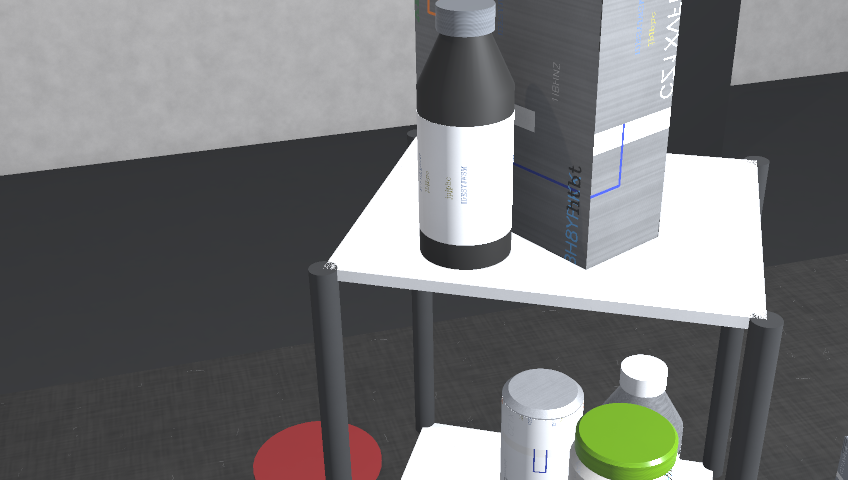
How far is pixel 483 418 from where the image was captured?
33.92 inches

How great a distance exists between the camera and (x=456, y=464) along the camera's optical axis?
2.624 feet

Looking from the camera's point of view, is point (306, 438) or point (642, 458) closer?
point (642, 458)

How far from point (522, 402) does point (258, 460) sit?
265 millimetres

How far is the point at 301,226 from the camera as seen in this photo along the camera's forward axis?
2798 millimetres

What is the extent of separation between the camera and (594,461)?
0.60 meters

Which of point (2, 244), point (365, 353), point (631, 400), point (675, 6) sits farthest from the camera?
point (2, 244)

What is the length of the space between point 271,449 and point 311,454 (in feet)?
0.11

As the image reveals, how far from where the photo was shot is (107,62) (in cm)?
308.2

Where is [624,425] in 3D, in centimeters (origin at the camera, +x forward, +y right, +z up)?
(62.0, 12.2, -11.3)

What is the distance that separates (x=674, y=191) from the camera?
2.083ft

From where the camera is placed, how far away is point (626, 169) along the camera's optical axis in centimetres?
53.9

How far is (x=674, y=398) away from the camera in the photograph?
88.1 cm

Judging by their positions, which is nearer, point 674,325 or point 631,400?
point 631,400

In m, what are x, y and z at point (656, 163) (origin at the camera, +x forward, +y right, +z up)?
(0.554, 0.126, 0.042)

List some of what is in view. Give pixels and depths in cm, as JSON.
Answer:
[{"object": "bottle", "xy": [465, 141], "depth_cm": 51.7}]

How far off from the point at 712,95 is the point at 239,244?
1417mm

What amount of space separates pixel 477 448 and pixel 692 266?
323mm
